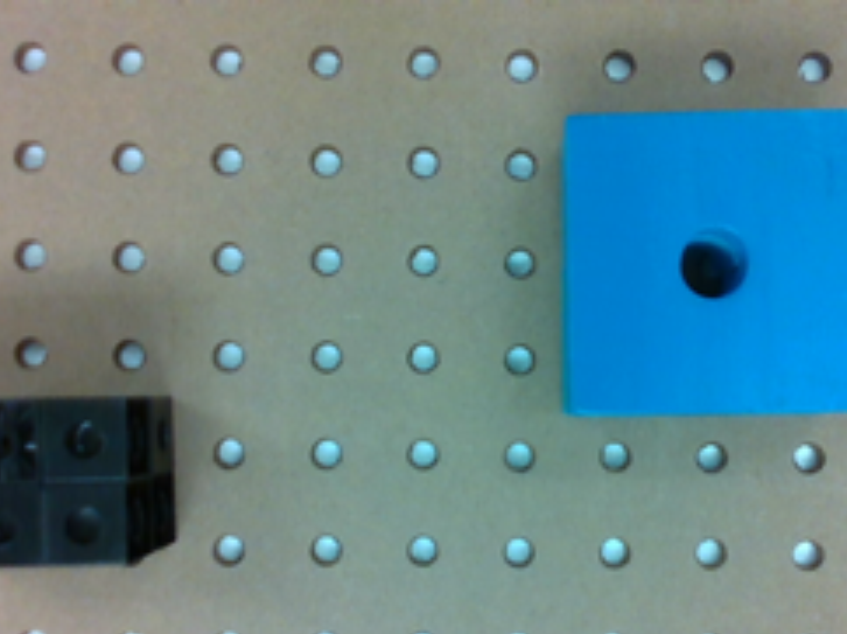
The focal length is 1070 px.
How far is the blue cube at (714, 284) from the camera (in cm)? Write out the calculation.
Actual size ≈ 7.0 cm
Opposite edges: (714, 113), (714, 411)
Size in the image = 411 - 113 = 298 px
Distance = focal length · actual size / size in the image = 1070 · 7.0 / 298 = 25.1 cm
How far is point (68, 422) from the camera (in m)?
0.246
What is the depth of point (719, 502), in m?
0.284
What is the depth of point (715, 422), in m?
0.283
